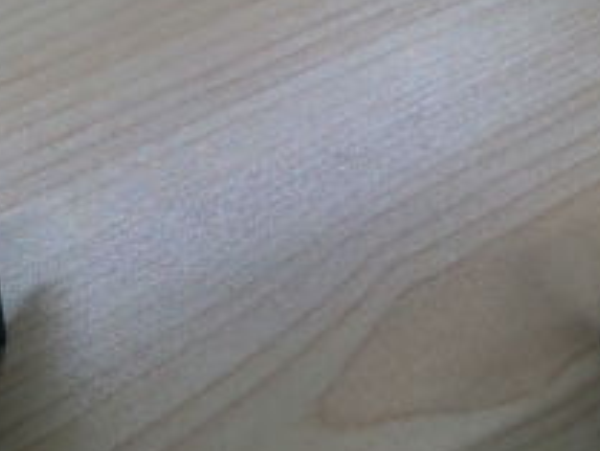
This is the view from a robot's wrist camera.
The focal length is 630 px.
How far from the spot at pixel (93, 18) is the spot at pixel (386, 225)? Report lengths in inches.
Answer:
2.8 in.
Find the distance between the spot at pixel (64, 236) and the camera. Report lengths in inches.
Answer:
4.0 in.
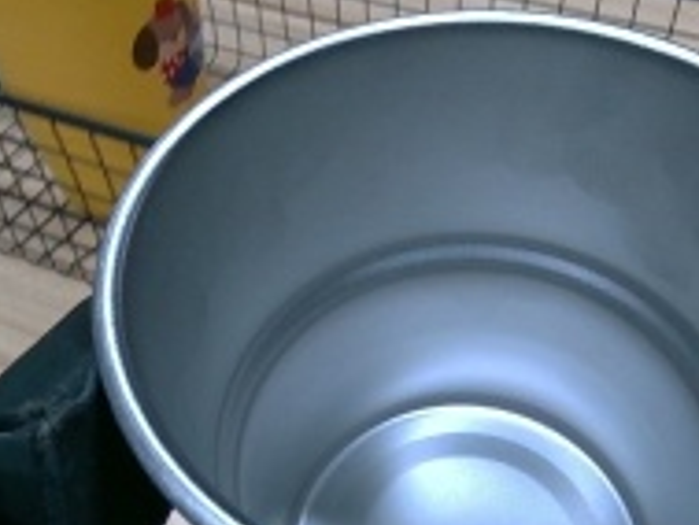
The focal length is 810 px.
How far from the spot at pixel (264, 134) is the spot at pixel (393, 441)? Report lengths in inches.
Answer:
2.4 in.
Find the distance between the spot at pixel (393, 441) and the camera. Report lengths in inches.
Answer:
5.1 in.
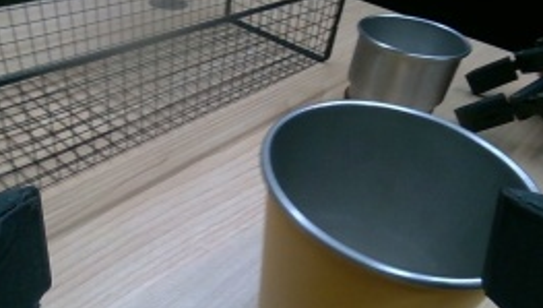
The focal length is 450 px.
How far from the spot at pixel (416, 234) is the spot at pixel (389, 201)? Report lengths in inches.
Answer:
0.7 in.
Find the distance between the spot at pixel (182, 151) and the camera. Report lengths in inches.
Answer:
12.5 in.
